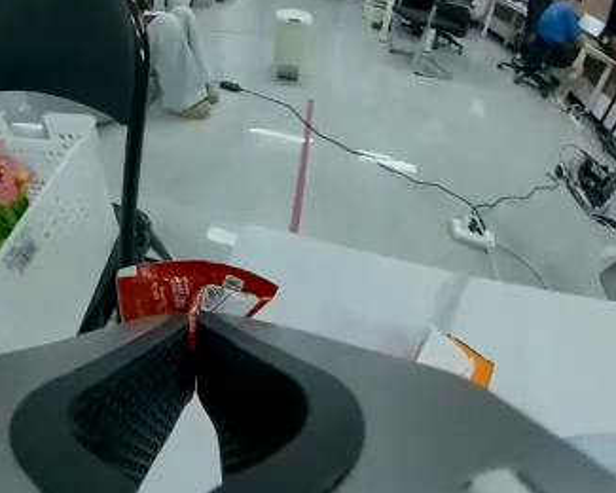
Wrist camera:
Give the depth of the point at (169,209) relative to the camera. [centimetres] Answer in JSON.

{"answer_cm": 92.2}

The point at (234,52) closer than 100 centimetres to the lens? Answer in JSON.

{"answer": false}

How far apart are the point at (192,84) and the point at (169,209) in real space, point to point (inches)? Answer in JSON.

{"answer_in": 26.0}

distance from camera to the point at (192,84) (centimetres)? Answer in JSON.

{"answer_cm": 111.0}

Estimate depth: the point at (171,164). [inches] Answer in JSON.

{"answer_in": 40.9}

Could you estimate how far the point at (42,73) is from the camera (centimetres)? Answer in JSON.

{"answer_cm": 22.1}

